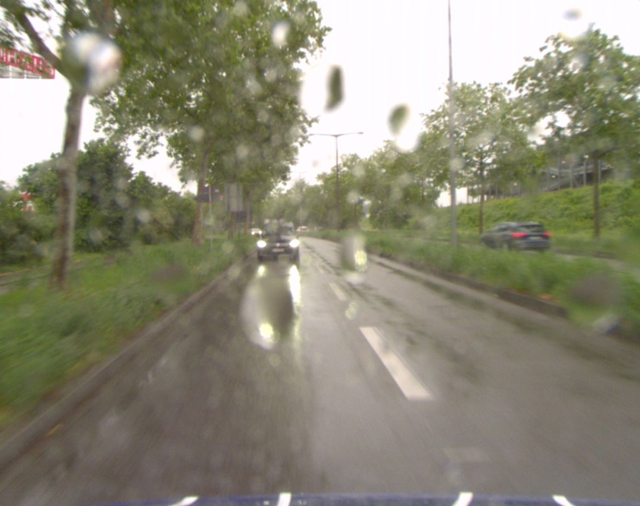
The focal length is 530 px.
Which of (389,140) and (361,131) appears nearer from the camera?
(361,131)

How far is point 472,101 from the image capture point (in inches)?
1439

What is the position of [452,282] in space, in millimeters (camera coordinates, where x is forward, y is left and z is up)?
(13836, -3298, -720)

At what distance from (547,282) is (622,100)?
16675 mm

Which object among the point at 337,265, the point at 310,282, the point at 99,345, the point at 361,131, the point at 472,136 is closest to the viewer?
the point at 99,345

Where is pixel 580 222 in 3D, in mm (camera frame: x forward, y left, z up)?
(50672, -23662, 2885)

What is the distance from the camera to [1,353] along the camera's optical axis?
4.74 metres

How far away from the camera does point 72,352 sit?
18.0 ft

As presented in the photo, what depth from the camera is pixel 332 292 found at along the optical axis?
41.0 ft

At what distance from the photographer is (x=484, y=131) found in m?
35.3

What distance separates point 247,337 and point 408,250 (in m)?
13.0

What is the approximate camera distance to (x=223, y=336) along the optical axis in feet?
26.6

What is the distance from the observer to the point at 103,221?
29.7 metres

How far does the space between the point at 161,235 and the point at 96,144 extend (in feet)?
42.2

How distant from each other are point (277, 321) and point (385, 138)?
1858 inches

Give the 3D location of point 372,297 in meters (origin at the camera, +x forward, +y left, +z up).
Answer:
(11.79, -1.10, -0.93)

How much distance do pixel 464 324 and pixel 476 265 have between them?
423 centimetres

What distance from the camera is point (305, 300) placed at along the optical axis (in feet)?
37.7

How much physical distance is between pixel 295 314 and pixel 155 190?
70.2m

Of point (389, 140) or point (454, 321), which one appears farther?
point (389, 140)

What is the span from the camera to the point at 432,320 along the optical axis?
901 centimetres

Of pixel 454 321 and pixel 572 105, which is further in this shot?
pixel 572 105

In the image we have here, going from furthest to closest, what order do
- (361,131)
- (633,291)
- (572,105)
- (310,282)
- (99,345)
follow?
(361,131), (572,105), (310,282), (633,291), (99,345)
